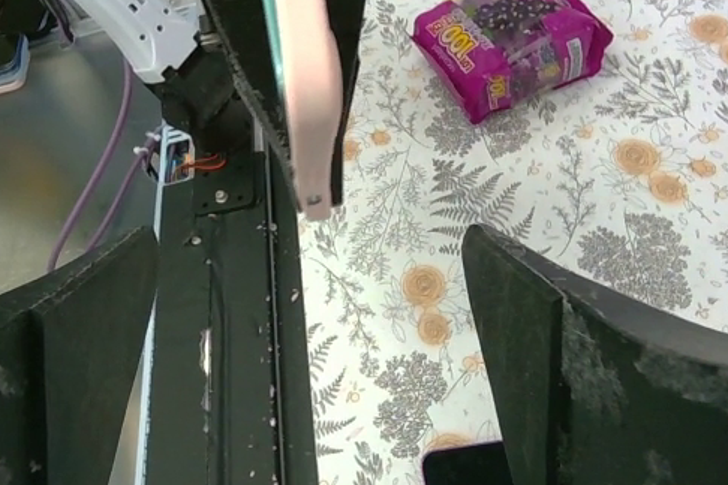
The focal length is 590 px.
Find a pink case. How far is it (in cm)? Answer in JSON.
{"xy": [309, 47], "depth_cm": 14.1}
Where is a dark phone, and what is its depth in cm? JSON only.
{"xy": [468, 481], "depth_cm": 43.9}
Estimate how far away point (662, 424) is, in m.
0.06
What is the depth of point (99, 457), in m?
0.11
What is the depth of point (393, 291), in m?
0.54
